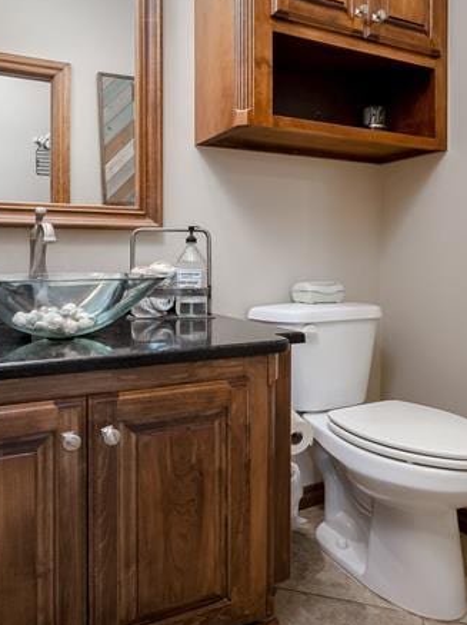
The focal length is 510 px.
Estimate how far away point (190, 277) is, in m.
1.529
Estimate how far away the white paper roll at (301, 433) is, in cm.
158.9
